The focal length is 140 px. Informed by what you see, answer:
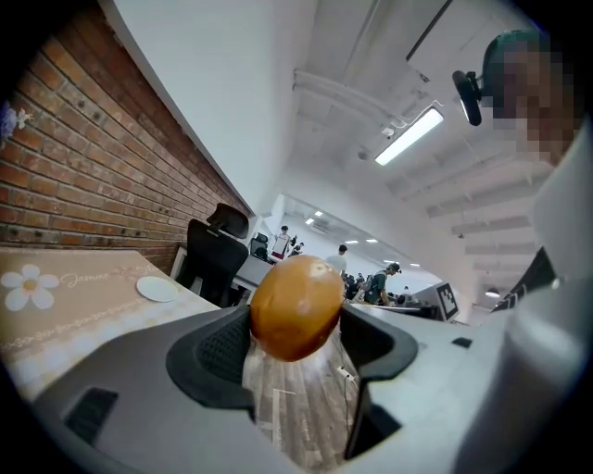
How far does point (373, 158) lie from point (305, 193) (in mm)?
1568

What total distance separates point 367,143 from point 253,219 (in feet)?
8.223

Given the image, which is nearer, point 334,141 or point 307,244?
point 334,141

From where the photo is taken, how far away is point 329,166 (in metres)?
3.030

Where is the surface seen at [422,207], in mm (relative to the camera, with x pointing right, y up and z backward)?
(3352, 785, -2923)

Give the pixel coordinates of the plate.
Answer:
(157,289)

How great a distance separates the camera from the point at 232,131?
33.09 inches

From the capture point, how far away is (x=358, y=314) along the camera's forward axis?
0.073 metres

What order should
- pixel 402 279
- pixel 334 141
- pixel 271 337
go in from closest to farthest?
pixel 271 337
pixel 334 141
pixel 402 279

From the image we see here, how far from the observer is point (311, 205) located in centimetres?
301.3

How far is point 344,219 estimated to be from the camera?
9.974ft

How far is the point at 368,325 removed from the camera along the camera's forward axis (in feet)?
0.200

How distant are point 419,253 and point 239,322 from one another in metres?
4.825

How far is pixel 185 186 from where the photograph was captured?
0.839 m

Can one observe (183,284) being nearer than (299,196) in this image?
Yes

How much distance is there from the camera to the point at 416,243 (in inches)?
128.25

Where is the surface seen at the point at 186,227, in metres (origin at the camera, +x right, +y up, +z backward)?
(-0.953, 0.088, -1.039)
